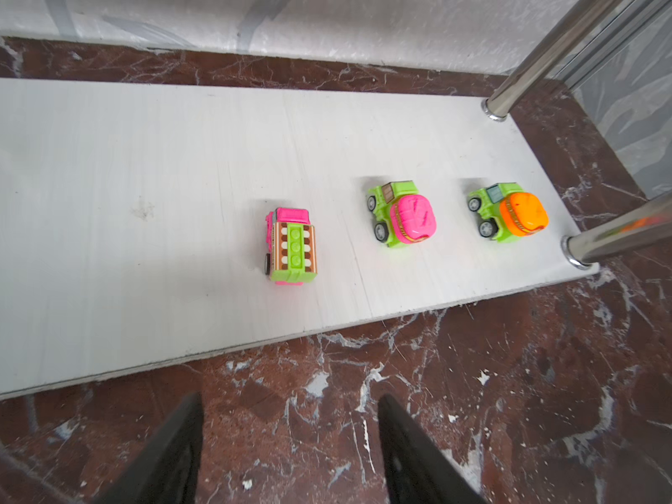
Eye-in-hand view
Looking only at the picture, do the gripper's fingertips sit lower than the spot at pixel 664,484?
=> no
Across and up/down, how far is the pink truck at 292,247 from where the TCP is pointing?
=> 0.0 centimeters right, then 1.9 centimeters up
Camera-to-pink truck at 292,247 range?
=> 15.8 centimeters
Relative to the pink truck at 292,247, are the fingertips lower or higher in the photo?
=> lower
